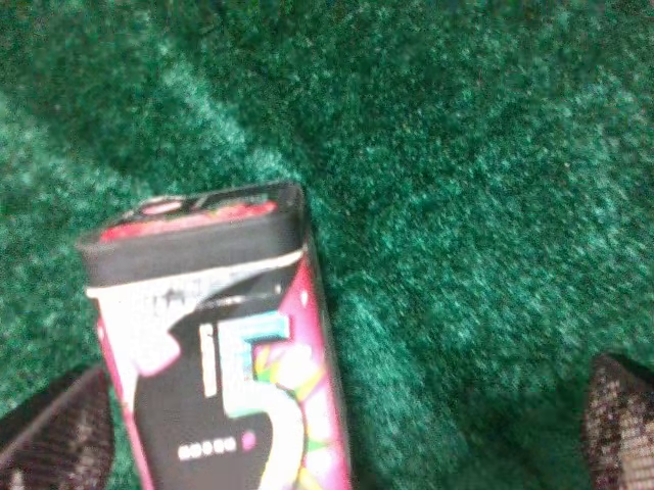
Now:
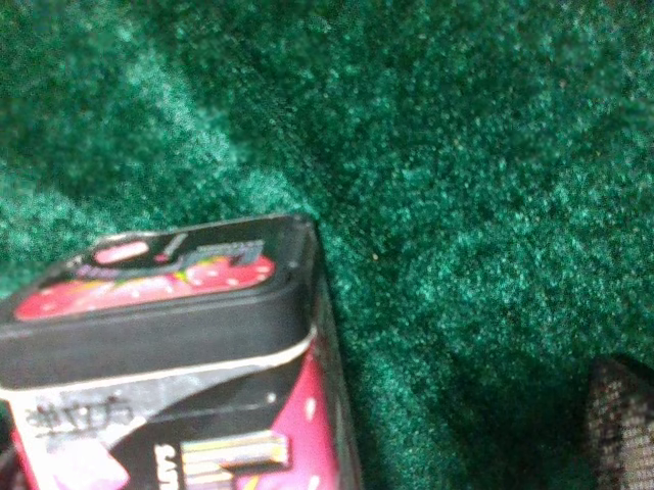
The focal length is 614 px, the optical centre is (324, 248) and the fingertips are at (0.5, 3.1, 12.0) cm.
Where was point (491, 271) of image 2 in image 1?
[434, 223]
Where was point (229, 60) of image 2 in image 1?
[239, 67]
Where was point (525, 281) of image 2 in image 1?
[459, 230]
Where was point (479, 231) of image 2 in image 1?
[424, 193]
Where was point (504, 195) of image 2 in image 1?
[441, 165]
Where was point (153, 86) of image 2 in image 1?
[183, 86]
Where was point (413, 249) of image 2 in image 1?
[376, 208]
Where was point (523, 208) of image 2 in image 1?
[455, 175]
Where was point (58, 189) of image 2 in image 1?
[110, 166]
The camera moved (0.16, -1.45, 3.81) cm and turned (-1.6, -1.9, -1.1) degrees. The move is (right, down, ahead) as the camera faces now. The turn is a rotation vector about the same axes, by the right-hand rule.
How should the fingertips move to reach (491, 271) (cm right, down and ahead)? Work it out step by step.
In image 1: (434, 223)
Lens distortion: small
With the camera's turn undone = (434, 223) rotated by (1.6, 1.9, 1.1) degrees = (456, 208)
Parallax in y = 208 − 271 = -63 px
Pixels from centre = 208 − 248 = -40 px
Depth = (focal length × move down − pixels from centre × move ahead) ÷ parallax = (614 × (-1.45) − (-40) × 3.81) ÷ (-63) = (-890.3 − (-152.4)) ÷ (-63) = -737.9 ÷ (-63) = 11.7 cm
Right of the camera = (x − centre x) × depth ÷ focal length = (491 − 324) × 11.7 ÷ 614 = 3.2 cm
Down from the camera = (y − centre y) × depth ÷ focal length = (271 − 248) × 11.7 ÷ 614 = 0.4 cm
From the fingertips = (right, down, depth) − fingertips = (3.2, 0.4, 11.7) − (0.5, 3.1, 12.0) = (2.7, -2.7, -0.3) cm
Would the fingertips close on that exact spot? no
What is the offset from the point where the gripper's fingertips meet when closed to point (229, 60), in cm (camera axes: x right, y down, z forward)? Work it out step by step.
In image 1: (239, 67)
Lens distortion: small
With the camera's turn undone = (239, 67) rotated by (1.6, 1.9, 1.1) degrees = (263, 48)
Parallax in x = 263 − 229 = 34 px
Pixels from centre = 263 − 324 = -61 px
Depth = (focal length × move right − pixels from centre × move ahead) ÷ parallax = (614 × 0.16 − (-61) × 3.81) ÷ 34 = (98.24 − (-232.41)) ÷ 34 = 330.65 ÷ 34 = 9.7 cm
Right of the camera = (x − centre x) × depth ÷ focal length = (229 − 324) × 9.7 ÷ 614 = -1.5 cm
Down from the camera = (y − centre y) × depth ÷ focal length = (60 − 248) × 9.7 ÷ 614 = -3.0 cm
From the fingertips = (right, down, depth) − fingertips = (-1.5, -3.0, 9.7) − (0.5, 3.1, 12.0) = (-2.0, -6.1, -2.3) cm
Would the fingertips close on that exact spot? no
